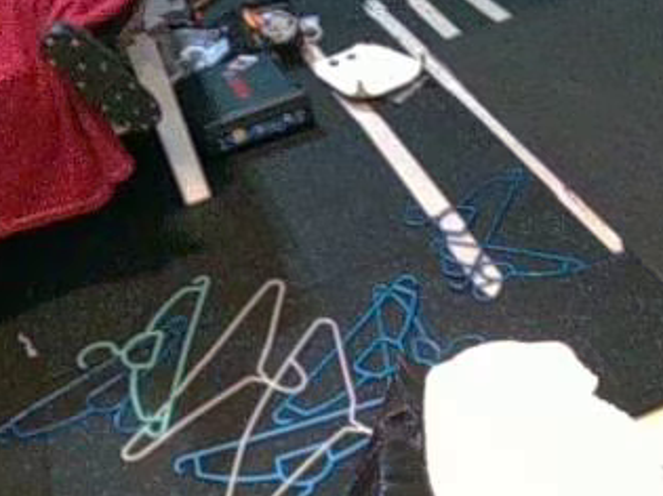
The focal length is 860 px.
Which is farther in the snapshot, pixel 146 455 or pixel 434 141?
pixel 434 141

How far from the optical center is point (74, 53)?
42.09 inches

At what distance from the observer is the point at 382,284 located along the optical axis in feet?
4.127

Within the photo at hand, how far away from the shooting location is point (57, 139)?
116.7cm

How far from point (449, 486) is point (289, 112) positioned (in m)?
1.525

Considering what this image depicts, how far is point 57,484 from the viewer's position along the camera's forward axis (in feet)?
3.513

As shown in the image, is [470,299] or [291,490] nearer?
[291,490]

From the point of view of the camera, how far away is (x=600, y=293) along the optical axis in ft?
3.858

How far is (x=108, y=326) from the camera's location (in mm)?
1282

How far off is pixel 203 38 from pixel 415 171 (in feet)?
2.182

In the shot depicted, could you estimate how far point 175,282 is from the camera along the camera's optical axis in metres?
1.334

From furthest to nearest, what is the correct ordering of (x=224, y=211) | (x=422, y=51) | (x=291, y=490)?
(x=422, y=51) > (x=224, y=211) > (x=291, y=490)

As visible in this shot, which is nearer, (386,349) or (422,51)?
(386,349)

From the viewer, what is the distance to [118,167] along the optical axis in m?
1.185

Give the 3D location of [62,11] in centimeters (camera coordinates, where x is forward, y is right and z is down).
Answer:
(112.1, -34.0, -29.7)

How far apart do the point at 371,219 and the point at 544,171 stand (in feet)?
0.973

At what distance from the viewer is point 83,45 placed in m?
1.072

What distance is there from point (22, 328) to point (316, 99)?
2.323ft

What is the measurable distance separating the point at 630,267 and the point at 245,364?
22.09 inches

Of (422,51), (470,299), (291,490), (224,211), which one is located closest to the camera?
(291,490)

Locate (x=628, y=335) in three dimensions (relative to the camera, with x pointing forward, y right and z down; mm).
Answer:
(1111, 392, 116)

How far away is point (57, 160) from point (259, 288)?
33.6 cm

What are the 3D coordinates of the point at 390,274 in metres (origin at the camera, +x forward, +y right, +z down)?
(1.271, 0.088, 0.041)
